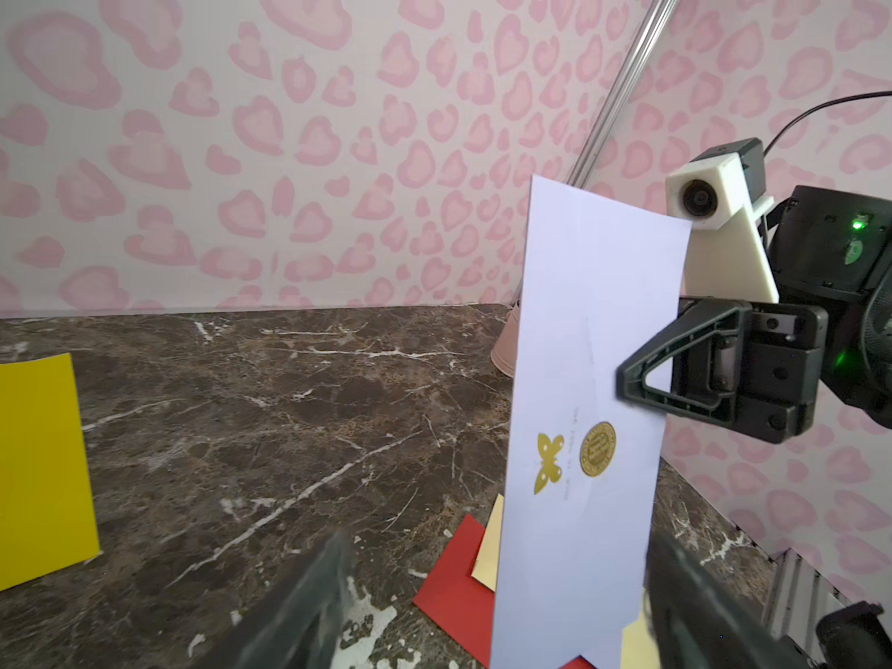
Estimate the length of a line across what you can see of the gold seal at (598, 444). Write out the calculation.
Actual size ≈ 2.4 cm
Edge pixels: (588, 475), (606, 422)
Size in pixels = √((606 - 588)² + (475 - 422)²) = 56 px
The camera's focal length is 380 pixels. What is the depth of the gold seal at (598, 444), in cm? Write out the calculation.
Depth = focal length · actual size / size in pixels = 380 · 2.4 / 56 = 16.3 cm
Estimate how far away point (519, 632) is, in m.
0.165
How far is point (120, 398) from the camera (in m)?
0.372
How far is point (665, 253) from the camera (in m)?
0.181
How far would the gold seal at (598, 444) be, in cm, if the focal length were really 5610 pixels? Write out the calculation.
Depth = focal length · actual size / size in pixels = 5610 · 2.4 / 56 = 240.4 cm
